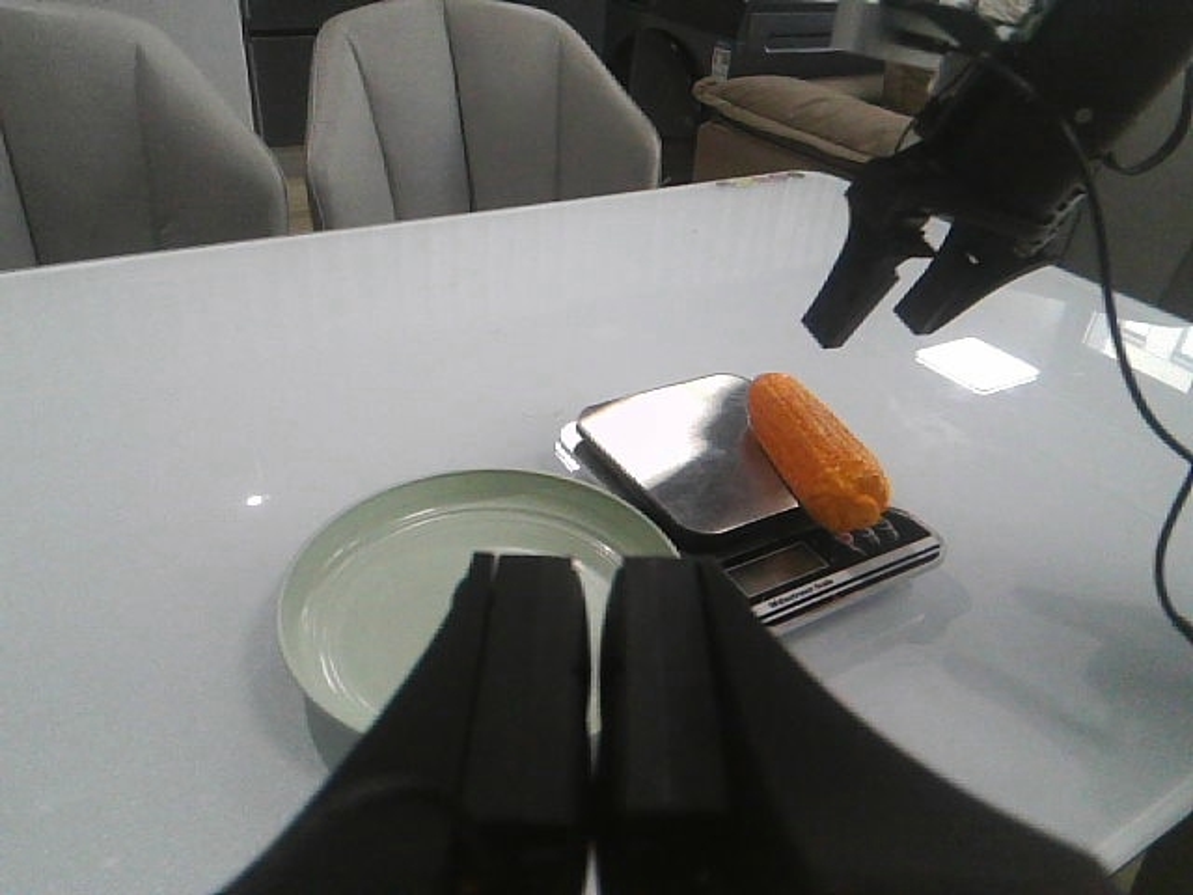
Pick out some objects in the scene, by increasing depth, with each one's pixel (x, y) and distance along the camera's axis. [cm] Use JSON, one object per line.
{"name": "light green plate", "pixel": [362, 601], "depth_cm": 45.5}
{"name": "orange carrot", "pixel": [837, 480], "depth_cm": 46.9}
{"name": "silver kitchen scale", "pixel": [686, 454], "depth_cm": 54.0}
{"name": "gray chair", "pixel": [112, 140], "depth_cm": 102.4}
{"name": "gray chair", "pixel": [422, 109], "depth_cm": 121.7}

